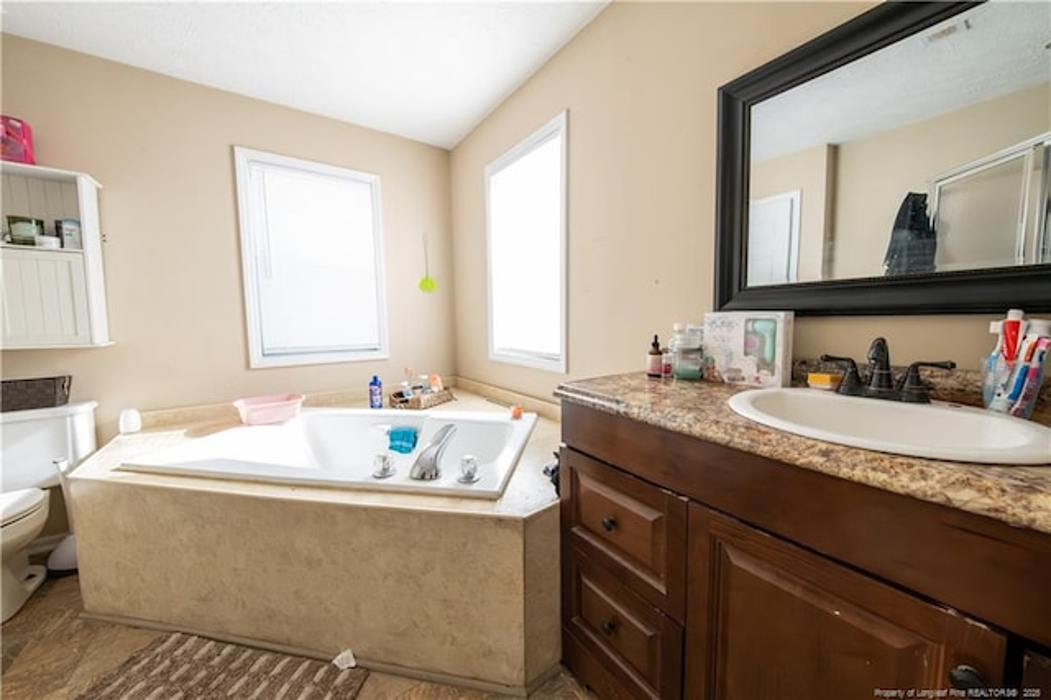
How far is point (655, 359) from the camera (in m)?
1.26
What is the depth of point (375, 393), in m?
2.32
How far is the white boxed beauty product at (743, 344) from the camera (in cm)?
108.7
